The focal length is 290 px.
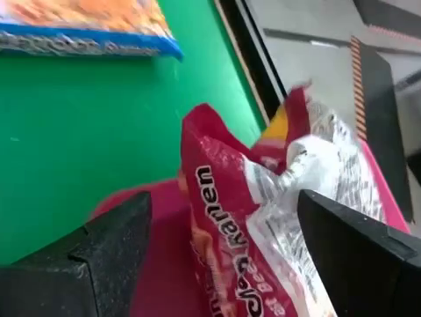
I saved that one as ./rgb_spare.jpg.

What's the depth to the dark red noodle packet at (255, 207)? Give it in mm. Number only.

102

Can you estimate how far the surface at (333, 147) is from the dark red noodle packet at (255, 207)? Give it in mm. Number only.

42

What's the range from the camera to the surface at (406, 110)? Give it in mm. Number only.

2284

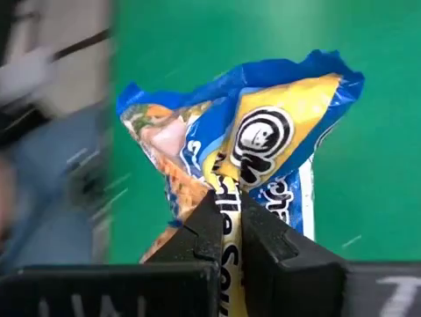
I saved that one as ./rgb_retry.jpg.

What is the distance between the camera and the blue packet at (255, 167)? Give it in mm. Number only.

100

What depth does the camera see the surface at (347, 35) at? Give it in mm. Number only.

264

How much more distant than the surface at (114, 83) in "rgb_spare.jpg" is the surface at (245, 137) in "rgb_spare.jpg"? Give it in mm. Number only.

39

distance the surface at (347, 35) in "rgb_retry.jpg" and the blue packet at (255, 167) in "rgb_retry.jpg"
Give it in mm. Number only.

230

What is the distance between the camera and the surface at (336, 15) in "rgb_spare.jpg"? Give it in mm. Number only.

2286

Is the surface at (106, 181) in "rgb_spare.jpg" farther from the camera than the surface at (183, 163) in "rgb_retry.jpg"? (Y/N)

Y

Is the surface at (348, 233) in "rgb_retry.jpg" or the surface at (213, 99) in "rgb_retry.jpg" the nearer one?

surface at (213, 99) in "rgb_retry.jpg"

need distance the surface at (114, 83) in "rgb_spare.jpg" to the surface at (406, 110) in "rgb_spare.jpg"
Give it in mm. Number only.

2671

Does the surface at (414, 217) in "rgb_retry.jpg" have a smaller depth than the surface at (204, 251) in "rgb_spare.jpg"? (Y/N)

N

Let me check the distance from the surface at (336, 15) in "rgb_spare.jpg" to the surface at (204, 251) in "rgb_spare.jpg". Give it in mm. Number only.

2669

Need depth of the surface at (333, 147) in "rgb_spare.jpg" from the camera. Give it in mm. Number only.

115

